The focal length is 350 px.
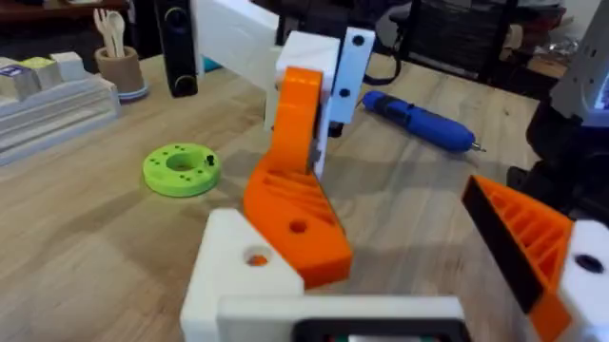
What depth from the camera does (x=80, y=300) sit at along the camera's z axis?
0.29 meters

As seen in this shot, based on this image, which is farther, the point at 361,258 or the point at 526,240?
the point at 361,258

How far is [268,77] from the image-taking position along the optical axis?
27.2 centimetres

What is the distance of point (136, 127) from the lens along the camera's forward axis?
19.71 inches

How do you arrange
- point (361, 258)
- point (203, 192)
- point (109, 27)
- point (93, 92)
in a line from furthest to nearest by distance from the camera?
point (109, 27) > point (93, 92) > point (203, 192) > point (361, 258)

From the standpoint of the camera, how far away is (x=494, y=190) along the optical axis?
6.14 inches

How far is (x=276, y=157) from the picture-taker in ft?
0.56

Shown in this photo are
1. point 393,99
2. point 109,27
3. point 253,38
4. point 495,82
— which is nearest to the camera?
point 253,38

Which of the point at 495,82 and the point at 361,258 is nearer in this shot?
the point at 361,258

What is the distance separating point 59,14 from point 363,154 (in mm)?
1284

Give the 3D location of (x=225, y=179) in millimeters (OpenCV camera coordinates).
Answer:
(-96, 6, 437)

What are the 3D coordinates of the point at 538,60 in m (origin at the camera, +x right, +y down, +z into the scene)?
(1.099, -0.532, 1.610)

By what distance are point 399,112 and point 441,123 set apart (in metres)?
0.07

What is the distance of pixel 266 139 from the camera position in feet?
1.72

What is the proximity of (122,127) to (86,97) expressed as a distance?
0.06 m

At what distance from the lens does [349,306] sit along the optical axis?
12.3 cm

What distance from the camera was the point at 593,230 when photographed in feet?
0.40

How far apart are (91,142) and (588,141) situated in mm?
573

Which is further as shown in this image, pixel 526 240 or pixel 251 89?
pixel 251 89

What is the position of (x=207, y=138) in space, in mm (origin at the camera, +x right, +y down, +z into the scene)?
(-137, -53, 506)

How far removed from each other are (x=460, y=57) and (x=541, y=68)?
1.191ft

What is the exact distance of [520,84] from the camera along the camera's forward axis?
1.67 m

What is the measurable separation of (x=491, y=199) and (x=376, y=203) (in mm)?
288
